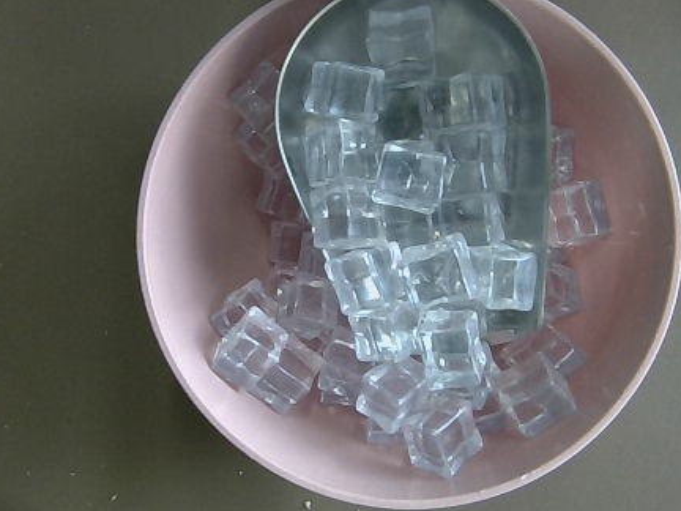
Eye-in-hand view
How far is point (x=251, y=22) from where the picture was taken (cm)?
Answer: 27.0
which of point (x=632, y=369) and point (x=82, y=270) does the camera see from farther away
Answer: point (x=82, y=270)
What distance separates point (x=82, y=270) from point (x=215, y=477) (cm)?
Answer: 12.4
